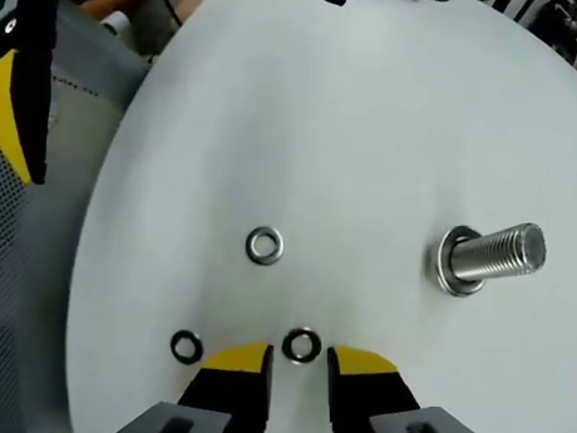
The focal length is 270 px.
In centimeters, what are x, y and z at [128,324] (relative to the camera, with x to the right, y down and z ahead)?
(-9.2, 6.0, 12.3)

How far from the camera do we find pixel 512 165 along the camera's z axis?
0.14m

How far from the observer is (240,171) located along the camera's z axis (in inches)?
5.66

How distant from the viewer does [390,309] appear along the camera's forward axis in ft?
0.40

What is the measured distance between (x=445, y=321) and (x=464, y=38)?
26.4cm

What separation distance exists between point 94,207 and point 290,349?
150mm

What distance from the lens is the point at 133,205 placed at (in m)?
0.14

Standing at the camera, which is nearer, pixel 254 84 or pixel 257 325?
pixel 257 325

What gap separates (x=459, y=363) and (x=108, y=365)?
0.21 m

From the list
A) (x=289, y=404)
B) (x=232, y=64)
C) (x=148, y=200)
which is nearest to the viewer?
(x=289, y=404)

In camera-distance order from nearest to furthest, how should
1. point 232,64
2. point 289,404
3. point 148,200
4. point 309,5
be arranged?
point 289,404, point 148,200, point 232,64, point 309,5

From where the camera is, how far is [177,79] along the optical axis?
167 millimetres

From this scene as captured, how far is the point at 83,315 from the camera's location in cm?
12.5

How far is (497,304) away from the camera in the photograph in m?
0.12

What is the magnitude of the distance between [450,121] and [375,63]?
0.07 meters

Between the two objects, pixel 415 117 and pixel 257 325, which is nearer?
pixel 257 325

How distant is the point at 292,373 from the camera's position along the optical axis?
11.6 centimetres

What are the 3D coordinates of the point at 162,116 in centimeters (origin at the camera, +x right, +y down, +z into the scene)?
(-8.5, -6.9, 15.8)

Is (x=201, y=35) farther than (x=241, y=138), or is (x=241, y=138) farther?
(x=201, y=35)

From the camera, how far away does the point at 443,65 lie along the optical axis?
165mm

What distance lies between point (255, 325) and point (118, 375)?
0.10m

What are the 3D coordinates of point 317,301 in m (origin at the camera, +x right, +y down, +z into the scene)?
(0.014, 0.042, 0.125)

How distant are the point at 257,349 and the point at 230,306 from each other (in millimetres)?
35
